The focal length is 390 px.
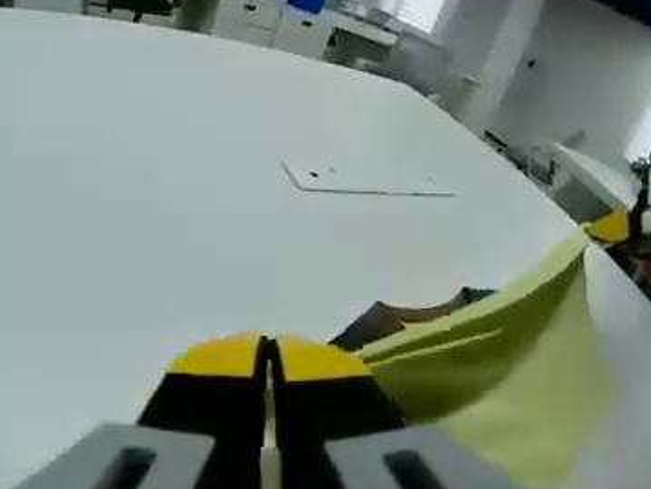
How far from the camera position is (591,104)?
377.3cm

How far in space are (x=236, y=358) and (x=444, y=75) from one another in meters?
2.809

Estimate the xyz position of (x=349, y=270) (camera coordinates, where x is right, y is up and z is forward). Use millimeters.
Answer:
(21, -23, 338)

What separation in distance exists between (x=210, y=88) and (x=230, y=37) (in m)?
1.792

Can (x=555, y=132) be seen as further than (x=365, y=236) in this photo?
Yes

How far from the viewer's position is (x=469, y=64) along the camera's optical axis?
3799 mm

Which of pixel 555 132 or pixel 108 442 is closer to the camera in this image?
pixel 108 442

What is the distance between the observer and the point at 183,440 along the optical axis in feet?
0.213

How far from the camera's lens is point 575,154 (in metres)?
2.302

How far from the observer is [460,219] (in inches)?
20.51

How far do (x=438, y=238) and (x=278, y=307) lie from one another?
0.250m

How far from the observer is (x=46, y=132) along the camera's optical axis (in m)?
0.295

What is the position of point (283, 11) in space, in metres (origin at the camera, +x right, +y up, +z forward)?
(-0.220, 1.400, 2.024)

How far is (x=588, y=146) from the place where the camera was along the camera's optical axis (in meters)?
3.902

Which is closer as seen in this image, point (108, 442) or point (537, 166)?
point (108, 442)

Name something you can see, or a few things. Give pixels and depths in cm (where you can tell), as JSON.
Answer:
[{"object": "flat white template", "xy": [371, 177], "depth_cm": 50.1}, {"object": "yellow garment", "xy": [506, 367]}]

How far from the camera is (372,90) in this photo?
93.1 centimetres

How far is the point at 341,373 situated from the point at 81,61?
0.582 metres
